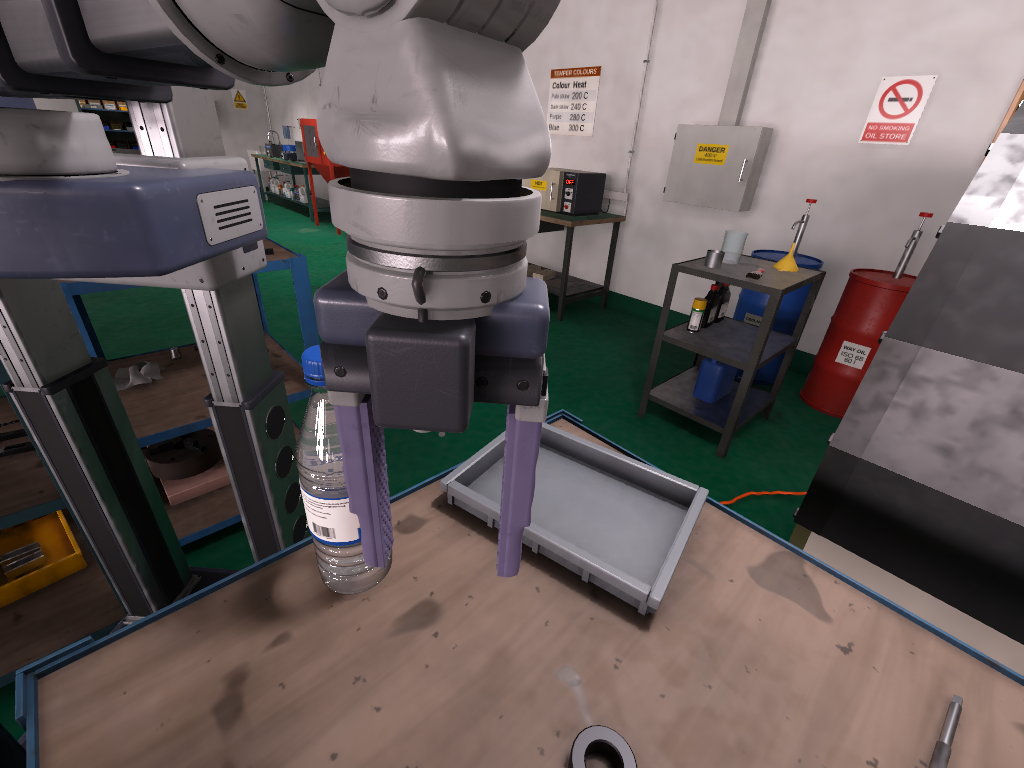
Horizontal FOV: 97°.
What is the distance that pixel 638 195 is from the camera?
371.7 centimetres

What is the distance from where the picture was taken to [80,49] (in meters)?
0.208

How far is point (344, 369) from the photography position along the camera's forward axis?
0.541ft

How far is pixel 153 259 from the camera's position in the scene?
0.457 m

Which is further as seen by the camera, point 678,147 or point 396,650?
point 678,147

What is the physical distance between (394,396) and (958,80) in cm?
349.7

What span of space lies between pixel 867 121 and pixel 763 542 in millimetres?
3206

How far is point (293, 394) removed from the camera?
153.8 centimetres

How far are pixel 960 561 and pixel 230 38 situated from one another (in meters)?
0.771

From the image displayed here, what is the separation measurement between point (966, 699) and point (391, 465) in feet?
6.334

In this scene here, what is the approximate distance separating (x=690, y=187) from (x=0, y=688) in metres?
3.970

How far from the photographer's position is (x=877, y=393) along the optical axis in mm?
526

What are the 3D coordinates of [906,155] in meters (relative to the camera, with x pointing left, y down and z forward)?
(-2.186, -1.266, 2.496)

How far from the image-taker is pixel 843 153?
2690 mm

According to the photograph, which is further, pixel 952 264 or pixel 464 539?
pixel 952 264

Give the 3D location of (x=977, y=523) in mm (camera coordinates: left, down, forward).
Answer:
(-500, 150, 484)

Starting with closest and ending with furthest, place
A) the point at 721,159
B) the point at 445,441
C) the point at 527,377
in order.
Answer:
the point at 527,377
the point at 445,441
the point at 721,159

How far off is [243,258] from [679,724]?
0.787m

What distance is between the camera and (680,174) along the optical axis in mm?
3239

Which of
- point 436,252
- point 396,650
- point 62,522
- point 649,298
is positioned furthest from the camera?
point 649,298

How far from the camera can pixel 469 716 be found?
31.2 cm

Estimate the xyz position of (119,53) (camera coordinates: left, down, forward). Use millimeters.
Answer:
(185, -156, 212)

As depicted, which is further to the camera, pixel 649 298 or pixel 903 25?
pixel 649 298
